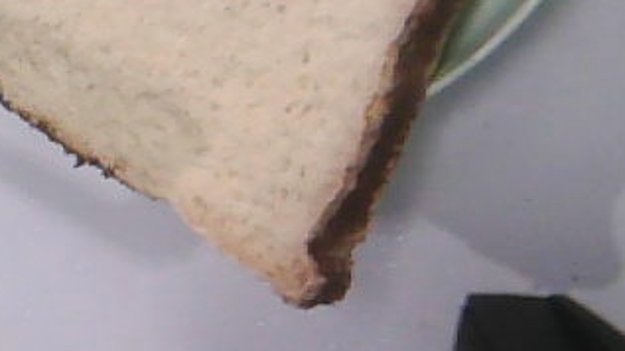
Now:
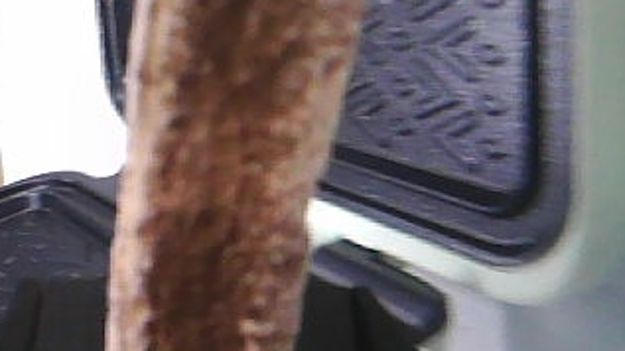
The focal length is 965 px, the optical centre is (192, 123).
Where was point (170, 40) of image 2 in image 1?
out of view
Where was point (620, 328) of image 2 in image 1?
out of view
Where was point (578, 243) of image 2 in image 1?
out of view
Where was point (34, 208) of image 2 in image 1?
out of view
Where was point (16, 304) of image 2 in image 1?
on the gripper
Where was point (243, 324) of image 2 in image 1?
out of view
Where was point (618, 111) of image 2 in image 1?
out of view
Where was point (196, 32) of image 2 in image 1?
out of view
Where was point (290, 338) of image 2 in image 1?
out of view
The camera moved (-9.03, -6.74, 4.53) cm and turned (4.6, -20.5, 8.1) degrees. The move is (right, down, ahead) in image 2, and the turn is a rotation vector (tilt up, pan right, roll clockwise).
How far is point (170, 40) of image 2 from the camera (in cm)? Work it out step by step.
Match in image 1: out of view, so can't triangulate
Depth by eye ~ 7.3 cm
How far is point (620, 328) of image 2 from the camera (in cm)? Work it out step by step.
Match in image 1: out of view, so can't triangulate
Depth by eye ~ 28.9 cm
